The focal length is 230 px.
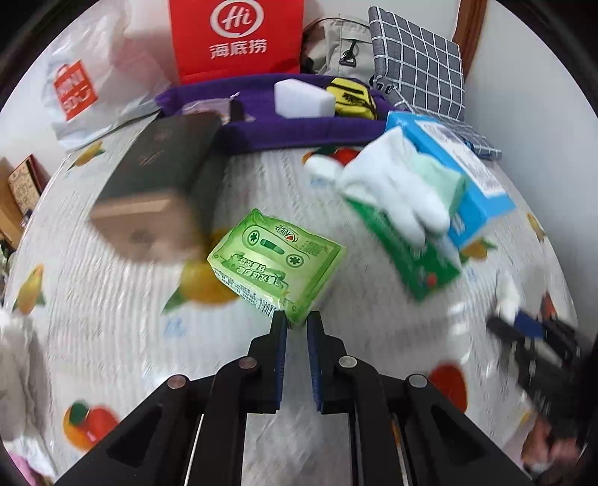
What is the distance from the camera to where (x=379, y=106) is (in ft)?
0.912

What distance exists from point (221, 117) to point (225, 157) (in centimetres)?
4.4

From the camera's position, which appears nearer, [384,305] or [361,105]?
[384,305]

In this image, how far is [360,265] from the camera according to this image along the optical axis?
16.8cm

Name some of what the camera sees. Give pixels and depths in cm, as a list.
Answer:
- white glove (396,187): 15.5 cm
- purple tray (299,131): 21.4 cm

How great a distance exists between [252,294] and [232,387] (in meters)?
0.068

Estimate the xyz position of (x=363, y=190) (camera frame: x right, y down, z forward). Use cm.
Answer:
(5.7, -5.8, 18.1)

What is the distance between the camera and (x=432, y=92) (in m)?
0.311

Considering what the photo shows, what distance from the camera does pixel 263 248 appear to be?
0.133 metres

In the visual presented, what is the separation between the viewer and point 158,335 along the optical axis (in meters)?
0.130

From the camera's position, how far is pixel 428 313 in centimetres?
15.1

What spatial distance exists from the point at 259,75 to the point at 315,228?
32.4cm

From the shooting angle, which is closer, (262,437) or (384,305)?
(262,437)

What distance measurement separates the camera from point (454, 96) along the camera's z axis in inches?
12.50

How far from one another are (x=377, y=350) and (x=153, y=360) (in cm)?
15.0

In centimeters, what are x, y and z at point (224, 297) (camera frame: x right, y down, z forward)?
(-4.8, 2.5, 14.9)

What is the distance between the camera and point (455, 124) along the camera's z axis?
1.087ft

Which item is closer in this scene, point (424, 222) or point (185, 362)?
point (185, 362)
